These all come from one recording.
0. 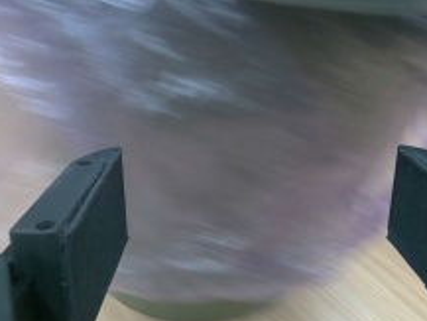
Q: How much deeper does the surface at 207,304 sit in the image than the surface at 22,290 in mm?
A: 178 mm.
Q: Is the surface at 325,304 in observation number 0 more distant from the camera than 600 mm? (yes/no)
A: No.
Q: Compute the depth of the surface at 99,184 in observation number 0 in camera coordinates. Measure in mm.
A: 84 mm.
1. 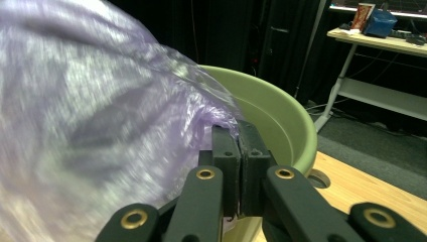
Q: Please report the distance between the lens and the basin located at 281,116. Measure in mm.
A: 227 mm.
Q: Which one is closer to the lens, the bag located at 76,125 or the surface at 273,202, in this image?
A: The surface at 273,202.
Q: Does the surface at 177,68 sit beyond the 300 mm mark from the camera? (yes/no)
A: No.
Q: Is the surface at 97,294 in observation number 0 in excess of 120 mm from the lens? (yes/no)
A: No.
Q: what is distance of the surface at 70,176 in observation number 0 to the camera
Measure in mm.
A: 86 mm.
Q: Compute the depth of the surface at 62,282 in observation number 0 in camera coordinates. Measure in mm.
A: 69 mm.
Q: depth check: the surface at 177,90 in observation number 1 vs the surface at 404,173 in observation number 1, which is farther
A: The surface at 404,173 in observation number 1.
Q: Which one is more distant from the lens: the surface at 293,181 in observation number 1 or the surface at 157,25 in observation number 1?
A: The surface at 157,25 in observation number 1.
